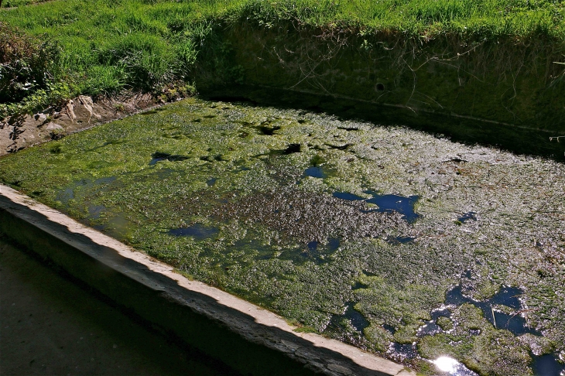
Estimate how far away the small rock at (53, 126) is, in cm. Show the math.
Edge pixels: (46, 126), (63, 128)
Physical size ≈ 19.5 cm
Size in the image = sqrt((63 - 46)^2 + (128 - 126)^2) = 17 px
Focal length ≈ 540 px
Depth = focal length * physical size / size in the image = 540 * 19.5 / 17 = 619.4 cm
